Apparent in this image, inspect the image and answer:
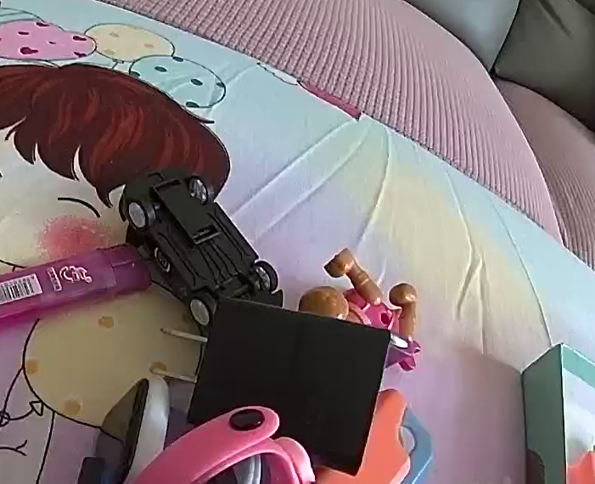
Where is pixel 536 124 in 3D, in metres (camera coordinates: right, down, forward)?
(0.389, -0.197, 0.763)

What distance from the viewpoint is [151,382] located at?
0.141 meters

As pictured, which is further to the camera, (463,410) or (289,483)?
(463,410)

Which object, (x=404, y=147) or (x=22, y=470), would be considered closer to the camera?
(x=22, y=470)

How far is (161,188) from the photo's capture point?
0.197 metres

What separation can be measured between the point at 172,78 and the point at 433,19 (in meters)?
0.708

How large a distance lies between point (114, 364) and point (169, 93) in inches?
6.66

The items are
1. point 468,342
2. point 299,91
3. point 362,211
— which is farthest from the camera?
point 299,91

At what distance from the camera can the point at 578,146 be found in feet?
2.406

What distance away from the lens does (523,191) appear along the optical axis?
1.596ft

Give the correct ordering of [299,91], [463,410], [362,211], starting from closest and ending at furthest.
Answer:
1. [463,410]
2. [362,211]
3. [299,91]

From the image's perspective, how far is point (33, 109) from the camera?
0.735 feet

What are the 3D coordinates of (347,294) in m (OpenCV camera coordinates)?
(0.021, 0.020, 0.211)

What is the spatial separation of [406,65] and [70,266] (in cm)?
44.8

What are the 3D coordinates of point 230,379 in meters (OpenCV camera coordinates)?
(-0.018, 0.037, 0.137)

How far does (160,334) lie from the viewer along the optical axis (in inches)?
7.27

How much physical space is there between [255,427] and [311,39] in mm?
408

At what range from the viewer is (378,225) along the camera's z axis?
285 mm

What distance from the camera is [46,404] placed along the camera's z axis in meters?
0.146

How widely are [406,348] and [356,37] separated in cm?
39.8

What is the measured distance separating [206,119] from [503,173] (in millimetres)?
322

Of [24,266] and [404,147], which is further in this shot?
[404,147]

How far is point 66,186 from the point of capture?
20.4 centimetres
